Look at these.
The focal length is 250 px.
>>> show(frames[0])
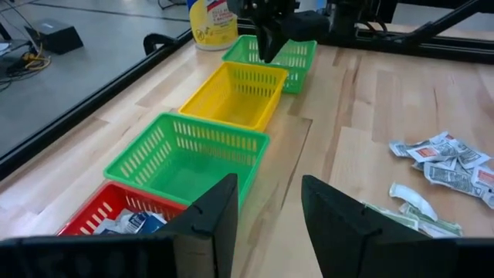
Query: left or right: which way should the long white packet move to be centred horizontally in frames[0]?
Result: Left
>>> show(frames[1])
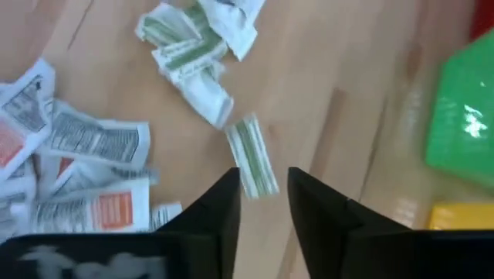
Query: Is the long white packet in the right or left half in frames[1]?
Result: Left
